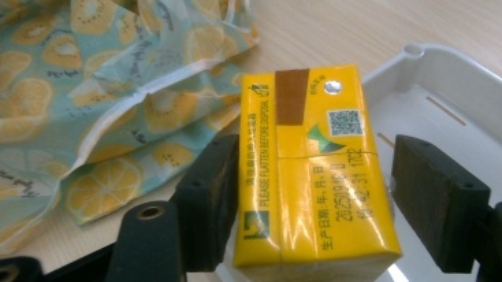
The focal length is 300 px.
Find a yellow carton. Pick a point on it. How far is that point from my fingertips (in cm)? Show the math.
Where the fingertips would meet: pixel (313, 152), depth ≈ 11.2 cm
Yellow carton: pixel (316, 242), depth ≈ 7.2 cm
Forward = object depth - fingertip depth = 7.2 - 11.2 = -4.0 cm
Right of the fingertips ≈ -0.2 cm
Down from the fingertips ≈ 2.0 cm
Distance = √(forward² + right² + down²) = √((-4.0)² + (-0.2)² + 2.0²) = 4.5 cm
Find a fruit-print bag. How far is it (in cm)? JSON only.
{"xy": [119, 40], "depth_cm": 23.9}
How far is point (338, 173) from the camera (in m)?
0.080
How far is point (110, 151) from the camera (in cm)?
19.4
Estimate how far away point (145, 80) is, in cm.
18.0
